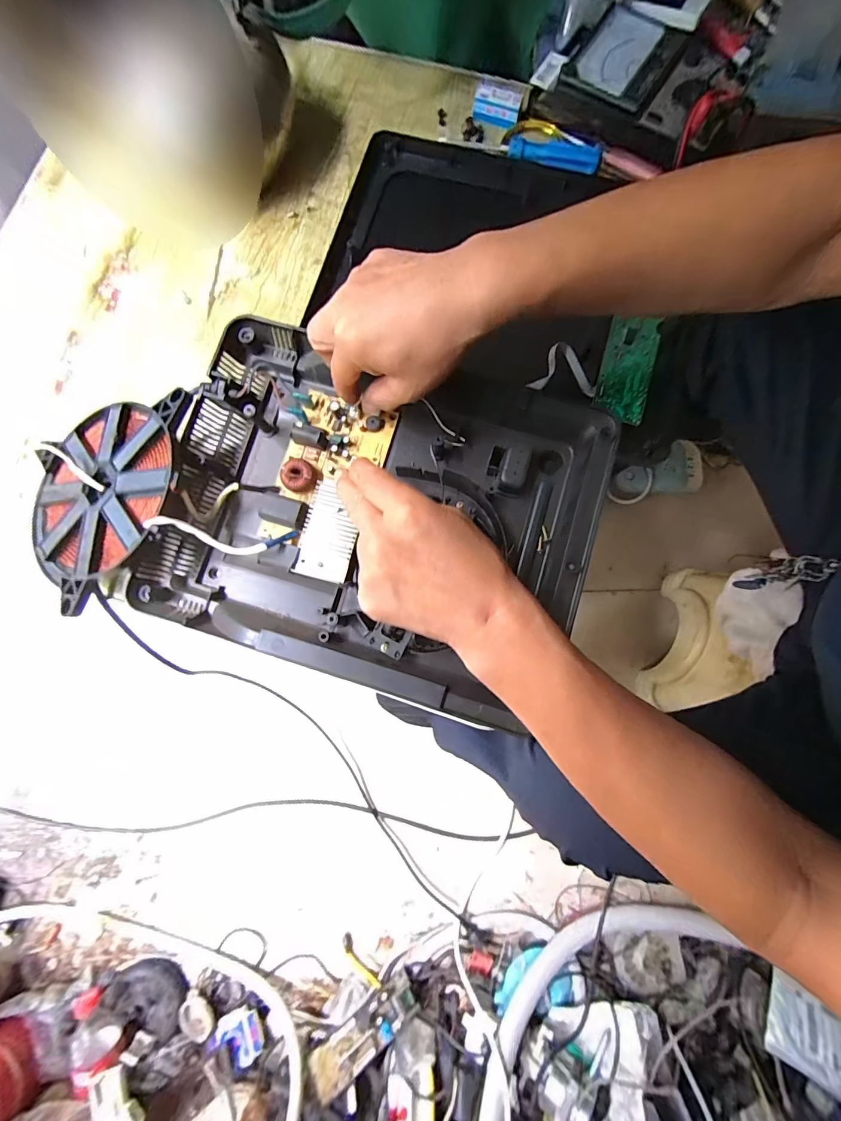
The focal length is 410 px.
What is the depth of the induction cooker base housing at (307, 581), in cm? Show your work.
Endpoints: (156, 406), (599, 522)
Physical span ≈ 40.1 cm
Span in the image = √((599 - 156)² + (522 - 406)²) = 458 px
Depth = focal length × physical span / span in the image = 410 × 40.1 / 458 = 35.9 cm
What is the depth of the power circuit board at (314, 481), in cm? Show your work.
Endpoints: (346, 404), (291, 571)
Physical span ≈ 15.7 cm
Span in the image = √((346 - 291)² + (571 - 404)²) = 176 px
Depth = focal length × physical span / span in the image = 410 × 15.7 / 176 = 36.6 cm
